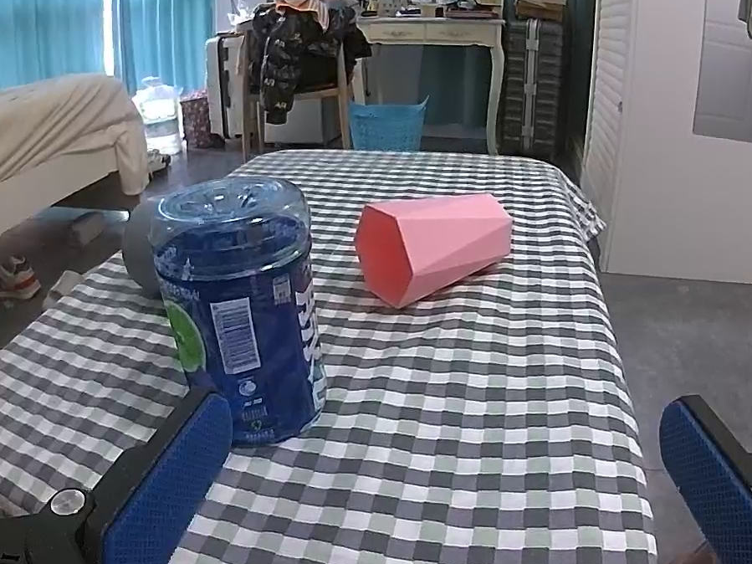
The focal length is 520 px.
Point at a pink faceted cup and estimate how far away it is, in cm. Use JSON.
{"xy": [432, 246], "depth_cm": 31.8}
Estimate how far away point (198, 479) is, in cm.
8.5
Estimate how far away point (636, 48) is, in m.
1.208
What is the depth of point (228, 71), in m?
2.611
